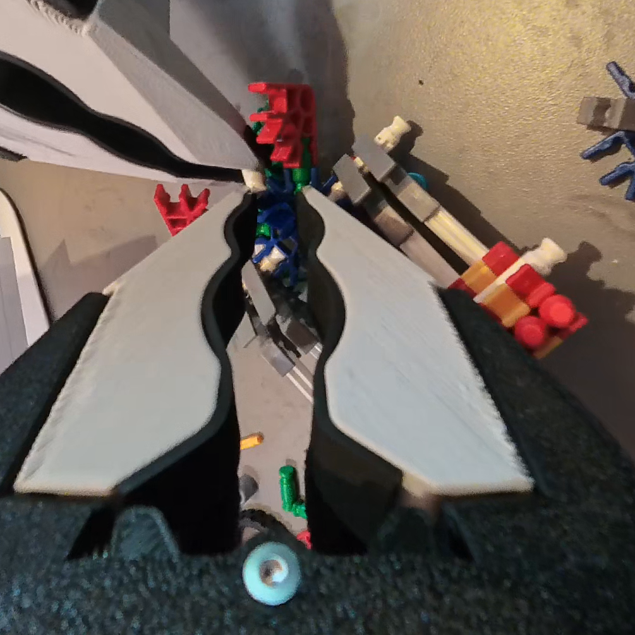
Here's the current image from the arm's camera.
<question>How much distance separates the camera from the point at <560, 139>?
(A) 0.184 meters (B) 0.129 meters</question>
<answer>B</answer>
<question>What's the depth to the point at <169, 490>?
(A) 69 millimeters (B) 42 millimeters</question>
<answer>A</answer>
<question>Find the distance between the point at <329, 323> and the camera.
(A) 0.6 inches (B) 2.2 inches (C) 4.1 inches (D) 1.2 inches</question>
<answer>C</answer>
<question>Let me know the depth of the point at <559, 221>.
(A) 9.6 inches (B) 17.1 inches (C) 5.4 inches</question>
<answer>C</answer>
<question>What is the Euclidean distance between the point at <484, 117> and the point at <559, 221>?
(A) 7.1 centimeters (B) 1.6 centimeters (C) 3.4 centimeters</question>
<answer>C</answer>
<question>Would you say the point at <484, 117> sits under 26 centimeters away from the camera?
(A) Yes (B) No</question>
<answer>A</answer>
